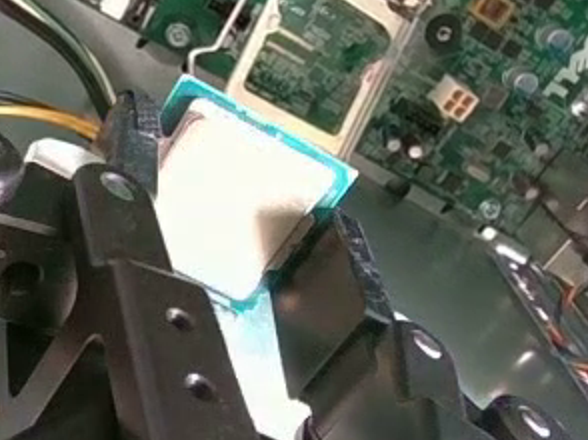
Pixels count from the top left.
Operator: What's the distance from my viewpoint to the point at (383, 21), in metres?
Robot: 0.262
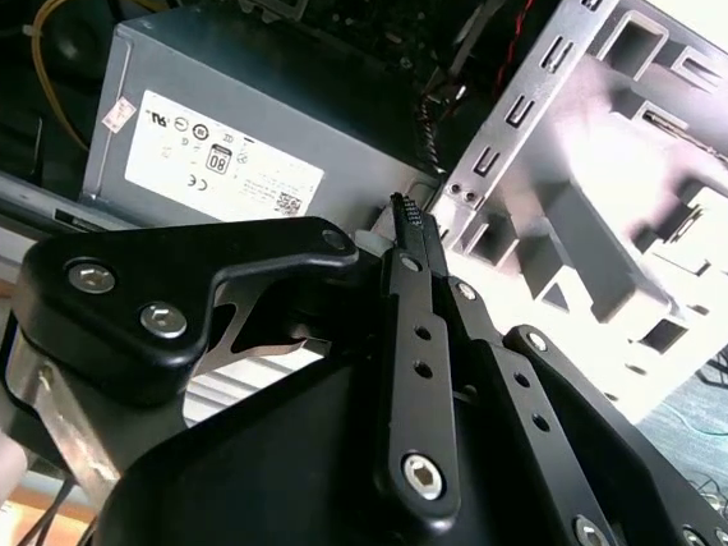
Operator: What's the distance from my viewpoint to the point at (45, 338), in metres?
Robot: 0.074
